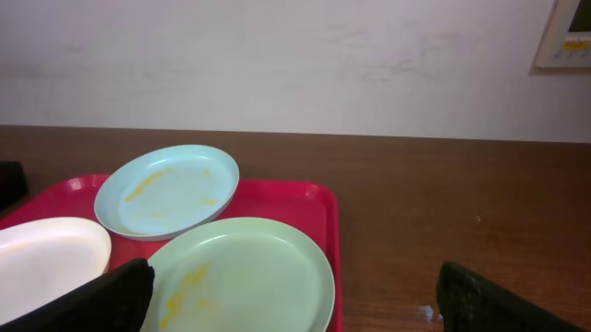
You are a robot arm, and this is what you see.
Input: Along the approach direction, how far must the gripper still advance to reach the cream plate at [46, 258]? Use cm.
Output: around 18.3 centimetres
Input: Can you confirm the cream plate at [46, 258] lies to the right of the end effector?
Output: nope
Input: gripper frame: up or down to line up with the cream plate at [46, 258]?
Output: down
